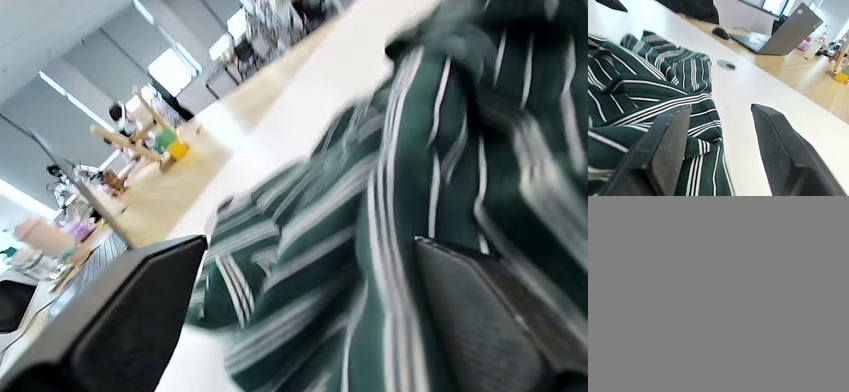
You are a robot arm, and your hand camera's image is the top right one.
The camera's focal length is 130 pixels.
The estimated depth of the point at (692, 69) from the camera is 272mm.
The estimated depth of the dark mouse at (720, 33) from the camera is 639mm.
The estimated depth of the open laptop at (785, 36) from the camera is 617mm.
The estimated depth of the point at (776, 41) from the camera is 610mm.
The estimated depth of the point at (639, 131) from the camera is 109mm.
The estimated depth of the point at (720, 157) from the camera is 138mm.
